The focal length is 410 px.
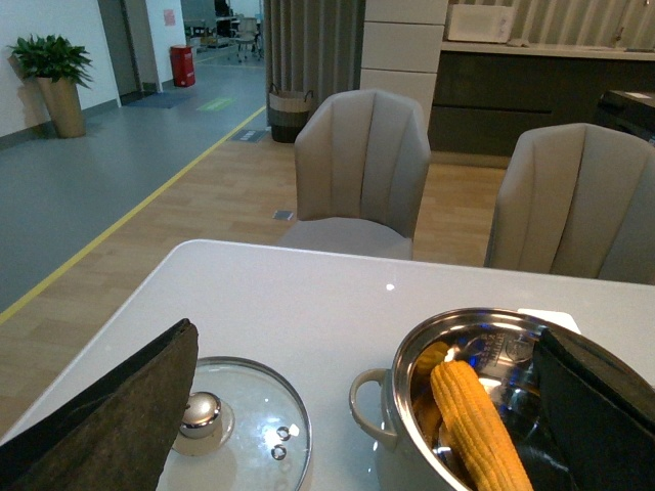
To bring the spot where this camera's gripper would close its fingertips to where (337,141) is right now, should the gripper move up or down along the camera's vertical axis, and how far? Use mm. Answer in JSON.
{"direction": "up", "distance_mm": 422}

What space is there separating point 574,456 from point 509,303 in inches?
26.44

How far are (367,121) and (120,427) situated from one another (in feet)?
4.854

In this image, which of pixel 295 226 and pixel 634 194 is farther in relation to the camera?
pixel 295 226

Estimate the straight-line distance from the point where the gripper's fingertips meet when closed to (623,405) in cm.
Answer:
5.4

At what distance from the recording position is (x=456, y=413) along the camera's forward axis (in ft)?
1.243

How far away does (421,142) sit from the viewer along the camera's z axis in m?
1.318

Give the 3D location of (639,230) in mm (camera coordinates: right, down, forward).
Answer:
(808, -55, 1046)

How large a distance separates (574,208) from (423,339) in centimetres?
94.3

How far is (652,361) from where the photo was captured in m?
0.592

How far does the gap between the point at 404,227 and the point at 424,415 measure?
1.107m

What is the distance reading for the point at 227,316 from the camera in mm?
656

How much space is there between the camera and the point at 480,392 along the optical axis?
39.1 centimetres

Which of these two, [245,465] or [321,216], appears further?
[321,216]

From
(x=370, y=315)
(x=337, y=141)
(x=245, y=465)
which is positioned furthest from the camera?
(x=337, y=141)

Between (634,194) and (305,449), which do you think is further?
(634,194)

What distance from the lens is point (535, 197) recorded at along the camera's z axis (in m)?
1.100

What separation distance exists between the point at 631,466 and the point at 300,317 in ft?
1.962

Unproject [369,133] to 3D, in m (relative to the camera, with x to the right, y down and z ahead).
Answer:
(0.156, -0.424, 1.462)

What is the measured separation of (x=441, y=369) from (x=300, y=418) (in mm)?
182

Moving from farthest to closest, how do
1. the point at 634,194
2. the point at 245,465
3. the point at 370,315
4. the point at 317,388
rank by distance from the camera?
1. the point at 634,194
2. the point at 370,315
3. the point at 317,388
4. the point at 245,465

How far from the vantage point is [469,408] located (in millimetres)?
377

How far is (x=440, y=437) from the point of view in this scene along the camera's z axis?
0.402 m

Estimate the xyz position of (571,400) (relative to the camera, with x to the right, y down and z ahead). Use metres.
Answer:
(0.052, 0.032, 0.086)

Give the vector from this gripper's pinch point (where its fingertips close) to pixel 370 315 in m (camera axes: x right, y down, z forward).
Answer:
(0.064, 0.082, 0.566)

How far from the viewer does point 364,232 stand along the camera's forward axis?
4.928ft

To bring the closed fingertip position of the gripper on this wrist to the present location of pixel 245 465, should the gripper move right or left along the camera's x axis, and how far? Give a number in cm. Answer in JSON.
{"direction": "left", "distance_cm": 9.5}
